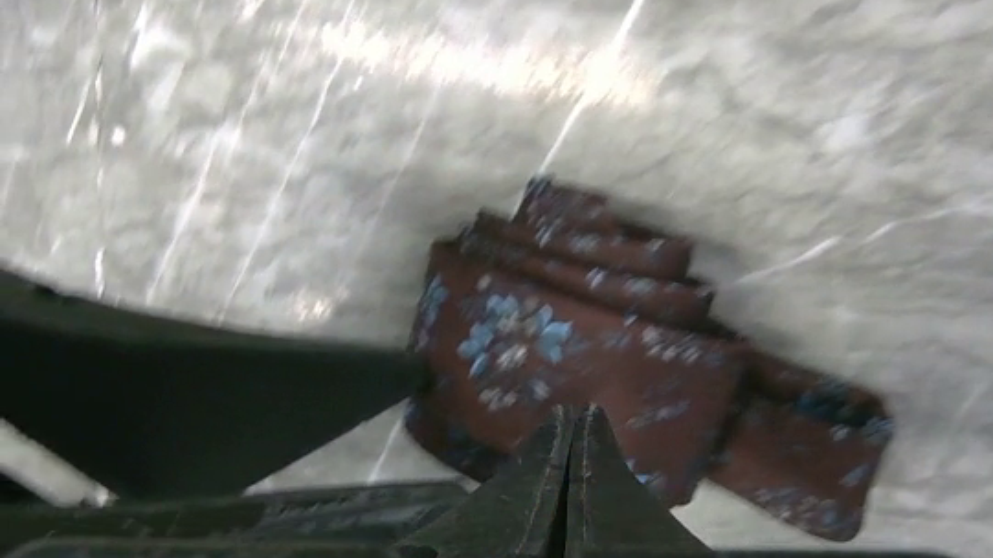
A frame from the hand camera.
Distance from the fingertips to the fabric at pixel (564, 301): 33 mm.
